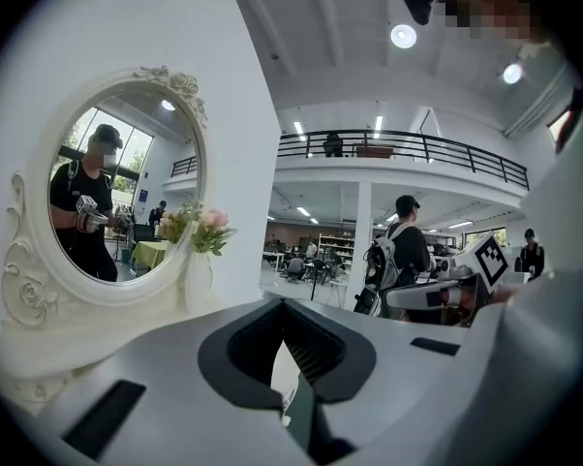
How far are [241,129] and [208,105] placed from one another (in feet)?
0.76

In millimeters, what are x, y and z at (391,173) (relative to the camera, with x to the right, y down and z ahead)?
(1924, -1109, 2366)

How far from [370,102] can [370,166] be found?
9.624 ft

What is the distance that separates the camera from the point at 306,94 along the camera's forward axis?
3013 millimetres

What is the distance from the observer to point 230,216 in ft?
2.15

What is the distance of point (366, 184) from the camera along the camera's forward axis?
8.027ft

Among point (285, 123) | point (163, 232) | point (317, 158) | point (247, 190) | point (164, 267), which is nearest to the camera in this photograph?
point (164, 267)

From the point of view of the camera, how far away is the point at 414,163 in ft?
7.18

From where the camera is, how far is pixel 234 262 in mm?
727

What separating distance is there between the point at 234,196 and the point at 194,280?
0.43m

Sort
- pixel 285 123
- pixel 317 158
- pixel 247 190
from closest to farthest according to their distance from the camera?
pixel 247 190 < pixel 317 158 < pixel 285 123

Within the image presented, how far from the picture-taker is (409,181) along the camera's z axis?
7.434 feet

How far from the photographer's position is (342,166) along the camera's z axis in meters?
2.62

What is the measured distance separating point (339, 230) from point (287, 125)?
438.8 centimetres

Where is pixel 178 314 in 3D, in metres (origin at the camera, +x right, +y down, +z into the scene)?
(-0.358, 0.267, 0.363)

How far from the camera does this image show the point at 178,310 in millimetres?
379

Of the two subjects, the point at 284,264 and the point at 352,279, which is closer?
the point at 352,279

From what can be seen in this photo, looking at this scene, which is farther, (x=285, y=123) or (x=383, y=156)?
(x=285, y=123)

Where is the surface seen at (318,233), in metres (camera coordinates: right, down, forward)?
(0.975, 0.003, 5.295)

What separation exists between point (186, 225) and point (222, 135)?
1.303ft

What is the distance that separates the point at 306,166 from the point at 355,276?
2.35 metres

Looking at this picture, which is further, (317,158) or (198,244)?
(317,158)

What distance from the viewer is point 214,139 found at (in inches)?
18.35
